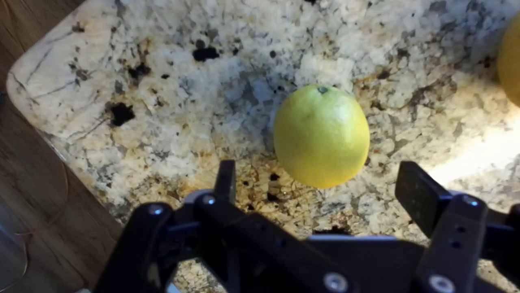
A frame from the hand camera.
(1) The yellow-green apple located at 321,136 — how wide is it in reality (inches)? Tell me briefly.
Solution: Somewhere near 2.2 in.
